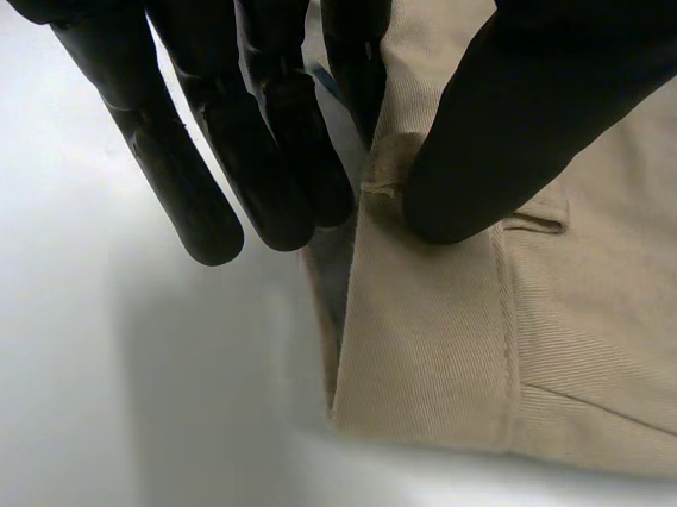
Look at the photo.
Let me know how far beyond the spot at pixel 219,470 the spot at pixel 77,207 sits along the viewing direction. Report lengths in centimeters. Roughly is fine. Roughly 4 centimetres
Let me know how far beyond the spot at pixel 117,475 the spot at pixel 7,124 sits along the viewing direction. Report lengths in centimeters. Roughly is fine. Roughly 10 centimetres
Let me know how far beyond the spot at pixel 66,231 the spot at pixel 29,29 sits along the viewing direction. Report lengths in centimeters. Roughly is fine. Roughly 18 centimetres
